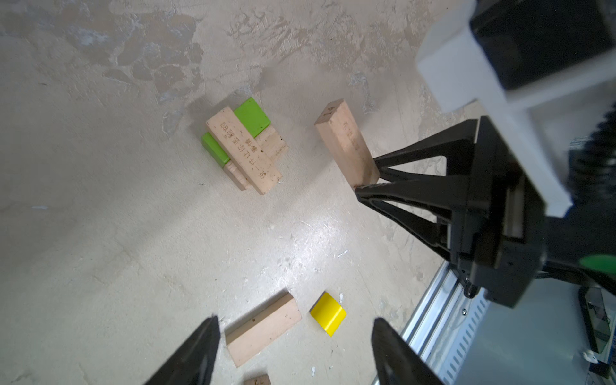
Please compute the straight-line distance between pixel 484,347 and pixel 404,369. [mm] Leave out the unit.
450
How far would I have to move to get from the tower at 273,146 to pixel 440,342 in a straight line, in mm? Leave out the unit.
368
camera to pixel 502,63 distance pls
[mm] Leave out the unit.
73
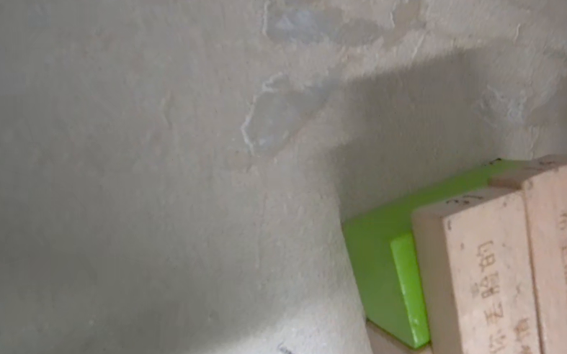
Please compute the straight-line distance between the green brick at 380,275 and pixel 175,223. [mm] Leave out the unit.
52
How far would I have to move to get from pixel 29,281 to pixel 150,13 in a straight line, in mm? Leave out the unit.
62
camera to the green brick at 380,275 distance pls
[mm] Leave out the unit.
126
